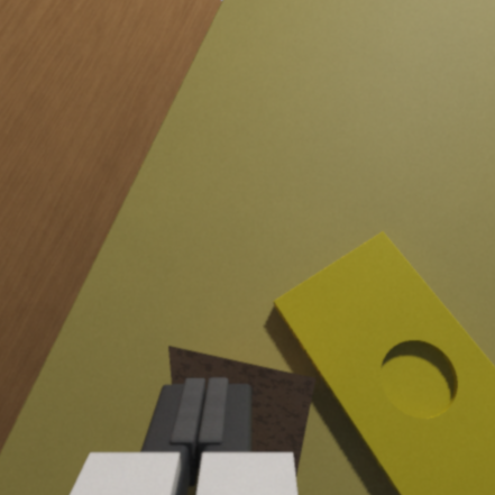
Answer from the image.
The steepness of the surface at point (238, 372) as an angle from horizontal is 56°.
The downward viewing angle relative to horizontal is 69°.
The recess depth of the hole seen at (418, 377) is 0.6 cm.
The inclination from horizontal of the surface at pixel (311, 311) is 0°.
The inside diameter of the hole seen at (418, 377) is 3.7 cm.
